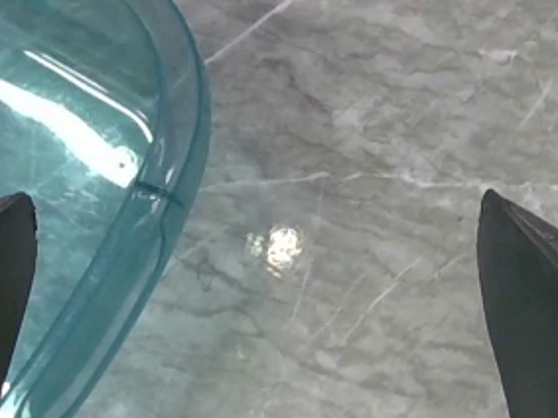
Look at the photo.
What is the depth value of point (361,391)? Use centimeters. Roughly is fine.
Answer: 33cm
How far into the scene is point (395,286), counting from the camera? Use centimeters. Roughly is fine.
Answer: 34cm
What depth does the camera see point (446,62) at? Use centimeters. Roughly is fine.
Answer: 36cm
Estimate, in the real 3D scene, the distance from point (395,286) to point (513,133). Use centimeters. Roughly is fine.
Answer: 9cm
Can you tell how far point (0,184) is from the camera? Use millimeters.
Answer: 377mm
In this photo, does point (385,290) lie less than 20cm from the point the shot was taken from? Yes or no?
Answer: no
